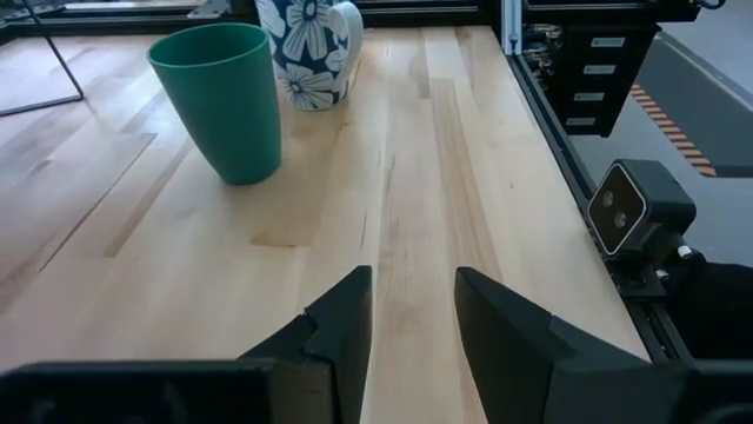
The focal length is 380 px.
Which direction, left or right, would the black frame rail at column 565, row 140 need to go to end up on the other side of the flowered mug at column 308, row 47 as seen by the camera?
Left

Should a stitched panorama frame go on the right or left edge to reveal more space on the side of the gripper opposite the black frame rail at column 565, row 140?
Left

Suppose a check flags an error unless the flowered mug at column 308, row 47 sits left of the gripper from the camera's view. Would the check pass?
Yes

